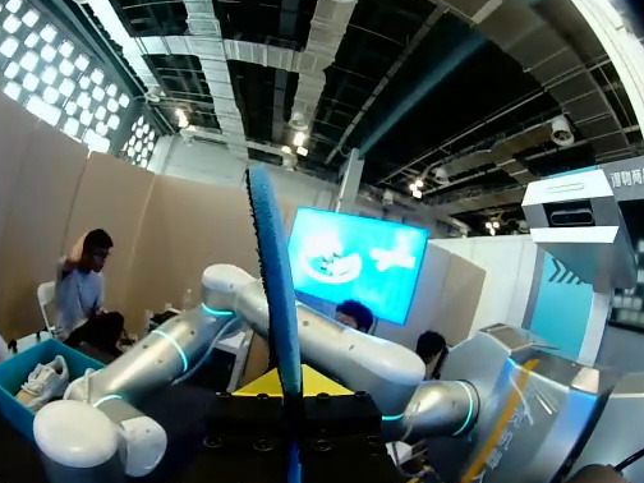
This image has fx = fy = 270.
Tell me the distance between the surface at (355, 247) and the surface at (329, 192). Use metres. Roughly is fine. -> Estimated: 6.16 metres.
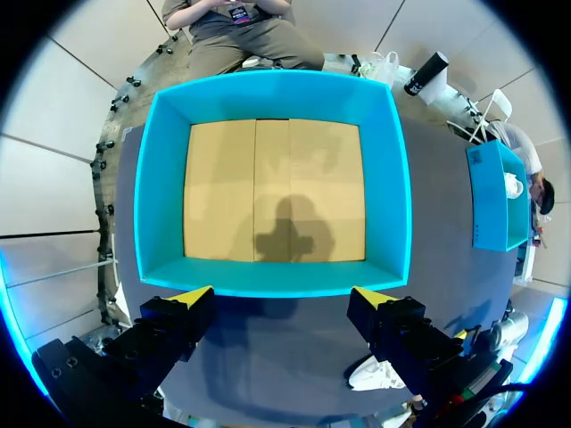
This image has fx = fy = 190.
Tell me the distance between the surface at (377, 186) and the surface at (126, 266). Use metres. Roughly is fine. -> Estimated: 0.58 metres.
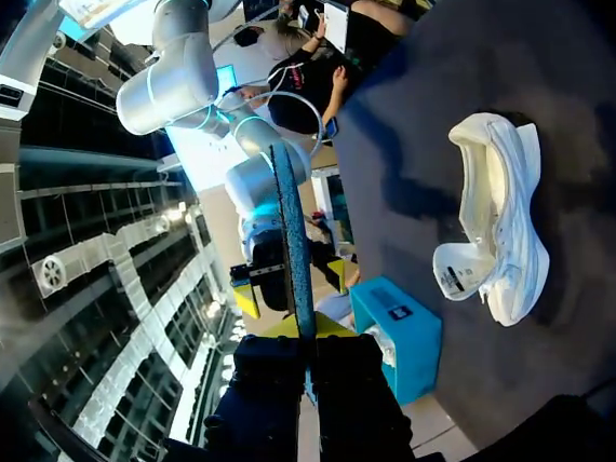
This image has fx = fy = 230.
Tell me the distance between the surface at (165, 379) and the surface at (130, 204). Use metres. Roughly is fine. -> Estimated: 4.13 metres.
